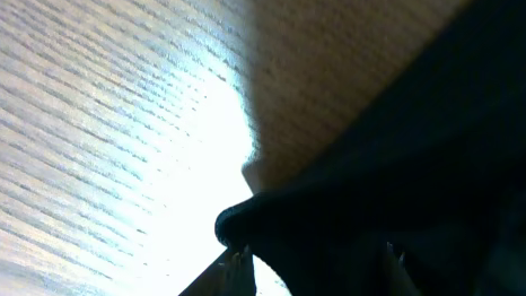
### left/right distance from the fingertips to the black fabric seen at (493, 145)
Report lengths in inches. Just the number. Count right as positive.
+2.2

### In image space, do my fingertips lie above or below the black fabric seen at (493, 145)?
below

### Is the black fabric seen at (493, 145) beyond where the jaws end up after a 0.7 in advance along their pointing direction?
yep

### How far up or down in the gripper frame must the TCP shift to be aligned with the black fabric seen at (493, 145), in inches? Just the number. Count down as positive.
-0.7

